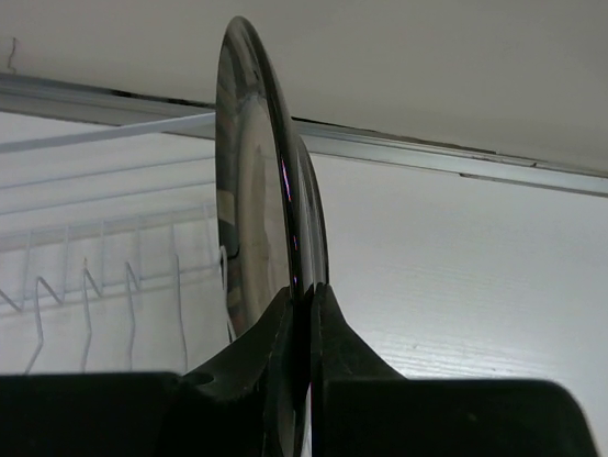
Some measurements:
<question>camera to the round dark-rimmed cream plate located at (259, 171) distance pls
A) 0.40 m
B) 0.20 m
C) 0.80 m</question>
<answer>B</answer>
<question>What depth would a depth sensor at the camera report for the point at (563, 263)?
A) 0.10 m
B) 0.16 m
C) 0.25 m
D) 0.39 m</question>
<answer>D</answer>
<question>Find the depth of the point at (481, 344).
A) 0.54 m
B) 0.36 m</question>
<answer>B</answer>
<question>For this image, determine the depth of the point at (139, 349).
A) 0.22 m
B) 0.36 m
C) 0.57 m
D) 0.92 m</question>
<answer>B</answer>
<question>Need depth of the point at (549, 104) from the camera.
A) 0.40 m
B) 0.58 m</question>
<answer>A</answer>
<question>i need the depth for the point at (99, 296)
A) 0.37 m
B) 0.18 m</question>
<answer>A</answer>
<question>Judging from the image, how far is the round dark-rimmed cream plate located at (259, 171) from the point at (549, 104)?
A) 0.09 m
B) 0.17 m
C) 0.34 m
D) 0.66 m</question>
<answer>C</answer>
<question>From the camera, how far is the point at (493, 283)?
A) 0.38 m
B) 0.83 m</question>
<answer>A</answer>
